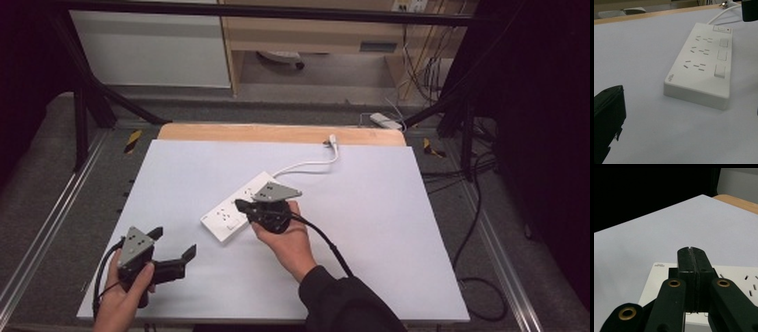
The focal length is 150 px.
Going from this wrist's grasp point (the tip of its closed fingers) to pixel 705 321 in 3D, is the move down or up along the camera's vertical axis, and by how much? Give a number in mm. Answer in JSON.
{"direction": "down", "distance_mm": 67}

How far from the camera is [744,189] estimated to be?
4.563 feet

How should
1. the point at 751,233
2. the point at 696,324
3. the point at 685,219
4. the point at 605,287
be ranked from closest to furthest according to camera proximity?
1. the point at 696,324
2. the point at 605,287
3. the point at 751,233
4. the point at 685,219

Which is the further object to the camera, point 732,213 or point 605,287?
point 732,213

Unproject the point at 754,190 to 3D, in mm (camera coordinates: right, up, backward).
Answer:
(702, 537, -1321)

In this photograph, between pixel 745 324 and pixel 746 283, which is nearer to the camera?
pixel 745 324

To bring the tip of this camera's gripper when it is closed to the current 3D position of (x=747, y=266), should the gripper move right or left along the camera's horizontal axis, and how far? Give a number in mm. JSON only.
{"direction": "right", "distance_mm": 105}

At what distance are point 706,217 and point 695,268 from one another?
0.311 metres

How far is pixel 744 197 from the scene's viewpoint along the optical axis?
55.83 inches

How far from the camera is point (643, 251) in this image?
291 mm

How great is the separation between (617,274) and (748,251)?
230 mm

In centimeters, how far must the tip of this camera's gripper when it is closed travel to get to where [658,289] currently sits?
9.3

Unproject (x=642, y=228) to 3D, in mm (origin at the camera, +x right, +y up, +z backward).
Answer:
(-81, 52, -358)

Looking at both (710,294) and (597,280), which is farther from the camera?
(597,280)

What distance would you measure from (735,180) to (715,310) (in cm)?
162.3

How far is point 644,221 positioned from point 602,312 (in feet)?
0.801

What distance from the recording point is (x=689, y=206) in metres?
0.427

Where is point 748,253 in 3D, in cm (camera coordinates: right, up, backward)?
(12.7, -0.5, -25.8)

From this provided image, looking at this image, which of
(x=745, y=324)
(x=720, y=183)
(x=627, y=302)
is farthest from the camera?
(x=720, y=183)

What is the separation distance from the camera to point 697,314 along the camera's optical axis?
0.158 metres

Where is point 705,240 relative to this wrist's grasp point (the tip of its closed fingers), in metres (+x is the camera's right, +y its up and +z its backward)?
(0.050, 0.025, -0.185)

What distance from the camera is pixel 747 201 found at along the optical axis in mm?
462

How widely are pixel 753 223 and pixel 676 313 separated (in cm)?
33.5

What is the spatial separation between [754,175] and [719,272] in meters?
1.416

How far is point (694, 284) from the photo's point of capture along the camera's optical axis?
0.253 feet

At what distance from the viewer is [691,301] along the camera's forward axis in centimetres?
7.5

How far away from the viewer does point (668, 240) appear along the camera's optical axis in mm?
309
